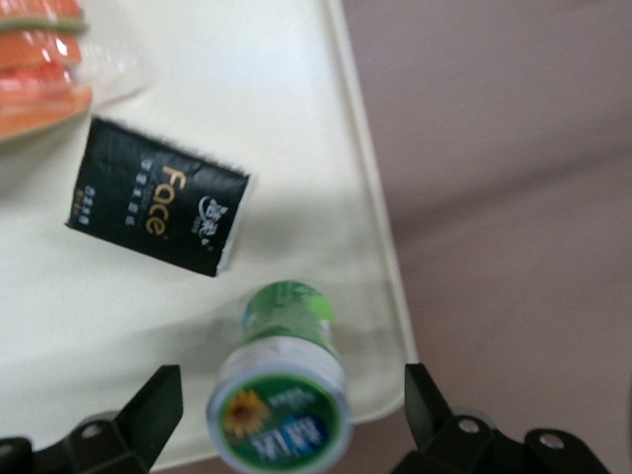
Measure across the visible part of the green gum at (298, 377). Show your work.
Physical span ≈ 4.7 cm
Edge pixels: (218, 377), (345, 377)
Span in pixels = 345 − 218 = 127 px
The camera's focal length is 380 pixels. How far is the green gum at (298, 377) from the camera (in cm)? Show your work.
Depth = focal length × physical span ÷ span in pixels = 380 × 4.7 ÷ 127 = 14.1 cm
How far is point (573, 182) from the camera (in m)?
0.208
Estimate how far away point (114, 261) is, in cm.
20.7
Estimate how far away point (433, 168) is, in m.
0.203
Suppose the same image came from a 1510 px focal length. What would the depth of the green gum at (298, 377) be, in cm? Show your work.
Depth = focal length × physical span ÷ span in pixels = 1510 × 4.7 ÷ 127 = 55.9 cm
